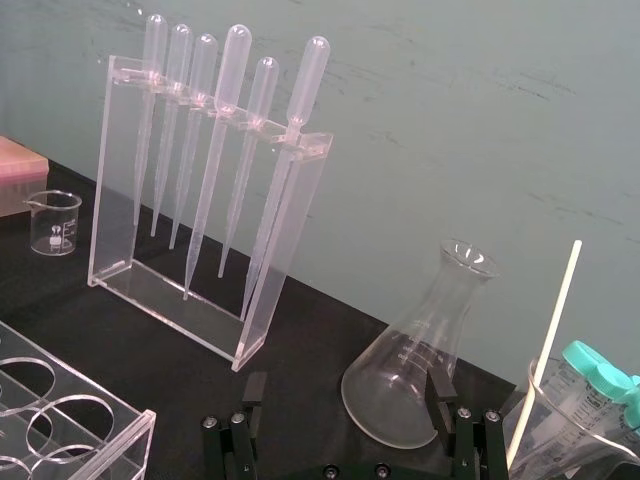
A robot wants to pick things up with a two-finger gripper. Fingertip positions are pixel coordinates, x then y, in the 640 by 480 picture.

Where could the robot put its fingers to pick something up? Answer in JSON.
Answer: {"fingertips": [[11, 227], [92, 229]]}

